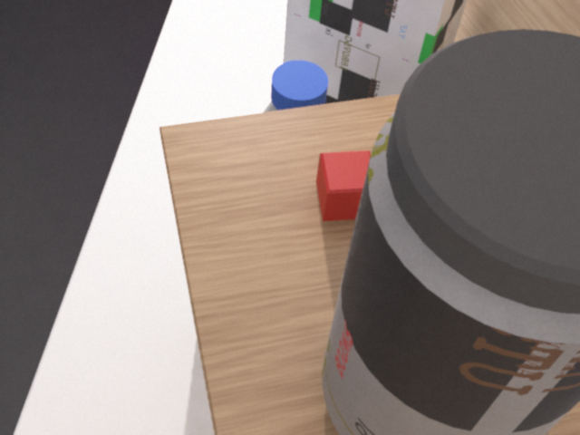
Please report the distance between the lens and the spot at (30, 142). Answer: Maybe 171.6 centimetres.
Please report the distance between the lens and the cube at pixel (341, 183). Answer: Maybe 29.9 centimetres.
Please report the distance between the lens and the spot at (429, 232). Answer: Maybe 14.9 centimetres.
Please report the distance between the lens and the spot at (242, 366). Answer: Maybe 27.3 centimetres.
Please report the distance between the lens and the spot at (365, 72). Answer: Maybe 44.2 centimetres.
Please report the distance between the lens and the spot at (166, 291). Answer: Maybe 47.0 centimetres.
